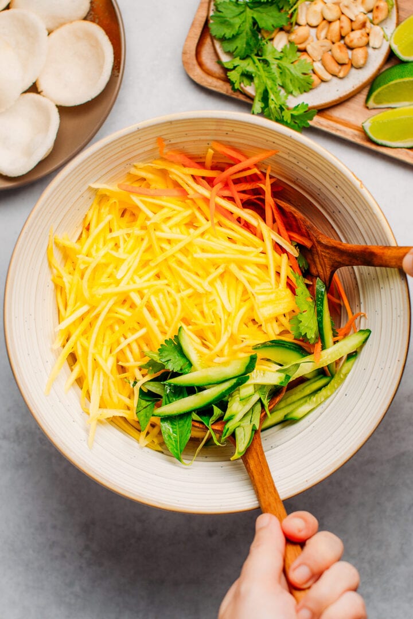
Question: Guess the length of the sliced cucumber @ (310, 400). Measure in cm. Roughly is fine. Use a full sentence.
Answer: Along its longest axis, the sliced cucumber @ (310, 400) measures 9 cm.

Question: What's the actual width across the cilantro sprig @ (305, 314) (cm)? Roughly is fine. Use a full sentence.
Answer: The cilantro sprig @ (305, 314) is roughly 2 cm across.

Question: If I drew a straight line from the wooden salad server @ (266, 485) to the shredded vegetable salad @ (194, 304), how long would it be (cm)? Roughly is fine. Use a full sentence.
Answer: As the crow flies, the wooden salad server @ (266, 485) to the shredded vegetable salad @ (194, 304) is 14 cm.

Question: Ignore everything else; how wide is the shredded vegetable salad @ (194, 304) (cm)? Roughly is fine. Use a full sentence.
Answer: The shredded vegetable salad @ (194, 304) has a width of 22 cm.

